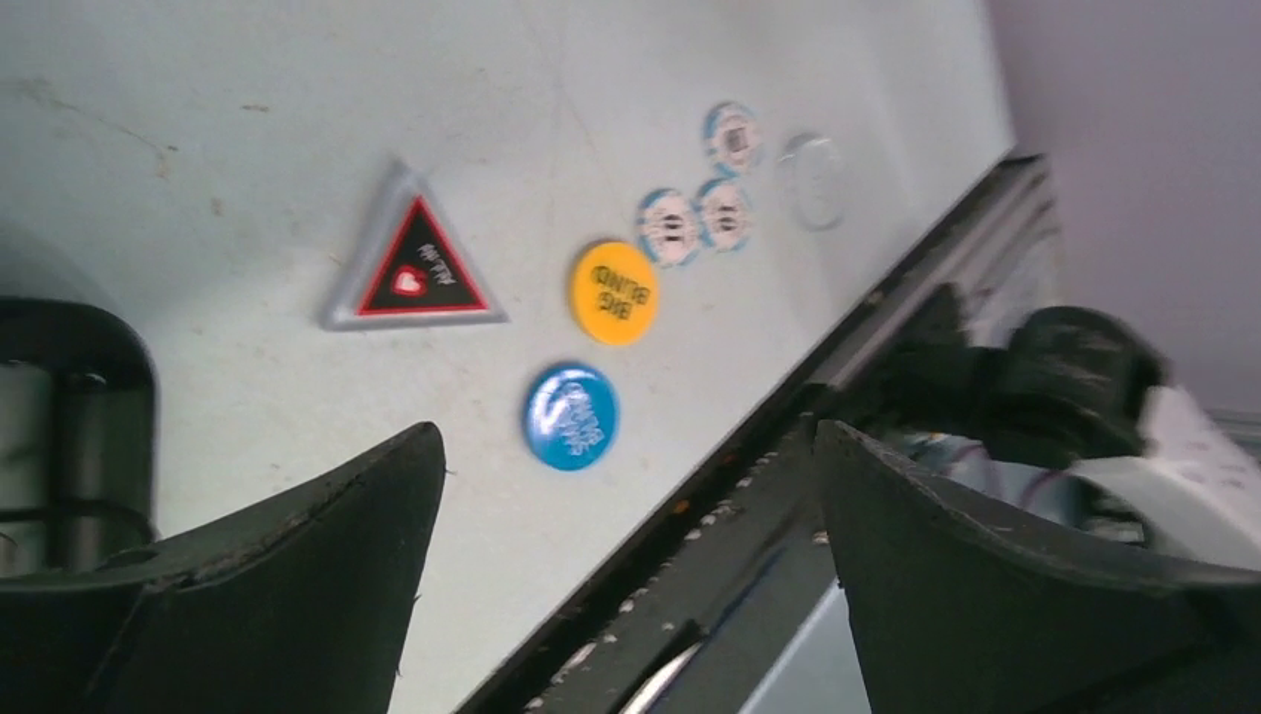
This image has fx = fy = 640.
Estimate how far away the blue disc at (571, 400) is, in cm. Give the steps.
Physical span ≈ 5.0 cm
Edges: (571, 363), (571, 470)
Span in the image = 470 - 363 = 107 px
Distance from the camera = focal length · physical span / span in the image = 640 · 5.0 / 107 = 29.9 cm
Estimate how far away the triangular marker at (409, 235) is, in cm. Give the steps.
Physical span ≈ 6.2 cm
Edges: (406, 168), (415, 325)
Span in the image = √((415 - 406)² + (325 - 168)²) = 157 px
Distance from the camera = focal length · physical span / span in the image = 640 · 6.2 / 157 = 25.3 cm
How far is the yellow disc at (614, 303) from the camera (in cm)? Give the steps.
Physical span ≈ 5.0 cm
Edges: (614, 241), (614, 344)
Span in the image = 344 - 241 = 103 px
Distance from the camera = focal length · physical span / span in the image = 640 · 5.0 / 103 = 31.1 cm
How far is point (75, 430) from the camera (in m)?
0.180
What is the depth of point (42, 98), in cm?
18.7
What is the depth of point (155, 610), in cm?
6.0
